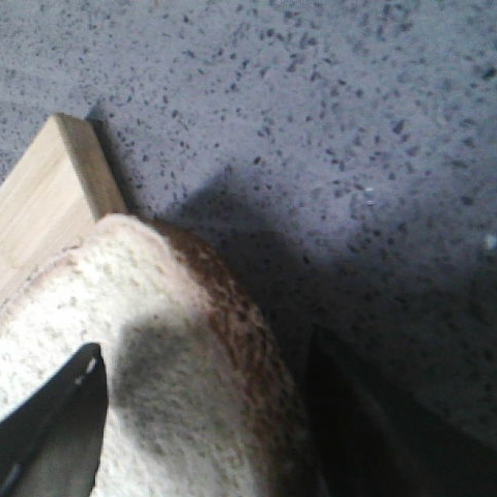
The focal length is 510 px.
EE-frame vertical error the speckled brown-crusted bread at (206,418) ... 4mm down
the speckled brown-crusted bread at (206,418) horizontal offset from tool tip ... 2mm to the left
